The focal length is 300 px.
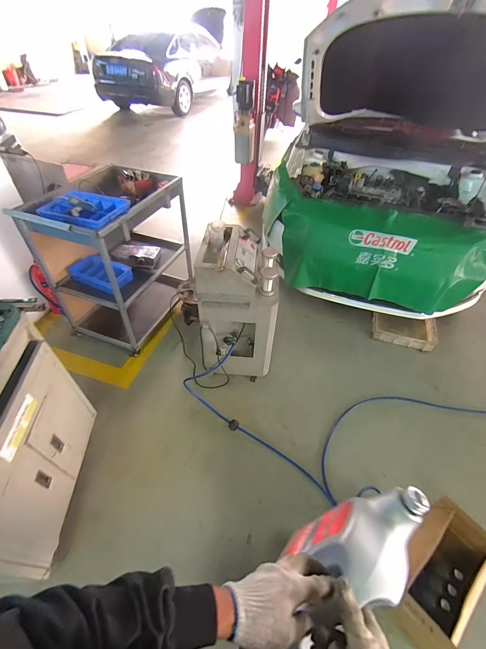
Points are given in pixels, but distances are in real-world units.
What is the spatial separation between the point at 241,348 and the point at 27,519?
121.1cm

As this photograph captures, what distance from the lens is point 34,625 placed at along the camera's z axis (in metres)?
0.304

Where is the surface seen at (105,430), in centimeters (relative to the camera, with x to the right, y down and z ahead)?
(-82.0, 62.9, 179.6)

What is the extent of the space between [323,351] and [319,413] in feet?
1.938

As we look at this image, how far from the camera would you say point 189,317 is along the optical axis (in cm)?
238.6

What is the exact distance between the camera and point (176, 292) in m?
2.462

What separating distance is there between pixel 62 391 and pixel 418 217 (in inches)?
85.28

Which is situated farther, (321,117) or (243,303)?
(321,117)

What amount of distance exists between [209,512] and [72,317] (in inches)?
65.49

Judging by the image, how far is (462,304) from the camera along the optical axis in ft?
6.776

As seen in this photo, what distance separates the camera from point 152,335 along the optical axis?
2317 mm

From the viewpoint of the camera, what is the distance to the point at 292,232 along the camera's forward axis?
6.864 ft

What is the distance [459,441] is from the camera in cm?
170.2

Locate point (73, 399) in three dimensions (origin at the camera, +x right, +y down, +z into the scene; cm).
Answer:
(-81.3, 35.7, 144.7)

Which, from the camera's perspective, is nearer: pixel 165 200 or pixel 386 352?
pixel 165 200

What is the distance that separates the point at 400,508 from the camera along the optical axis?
51.9 centimetres

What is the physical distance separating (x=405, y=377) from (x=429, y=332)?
0.434 metres

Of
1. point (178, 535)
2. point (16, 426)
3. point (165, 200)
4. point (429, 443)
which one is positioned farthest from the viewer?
point (165, 200)

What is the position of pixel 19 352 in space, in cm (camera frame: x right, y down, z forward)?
(-81.8, 10.1, 110.4)

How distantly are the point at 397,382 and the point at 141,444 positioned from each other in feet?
5.824

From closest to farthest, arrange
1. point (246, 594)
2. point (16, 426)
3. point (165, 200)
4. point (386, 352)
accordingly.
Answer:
1. point (246, 594)
2. point (16, 426)
3. point (165, 200)
4. point (386, 352)

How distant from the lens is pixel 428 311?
193.9cm

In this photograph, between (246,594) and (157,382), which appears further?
(157,382)
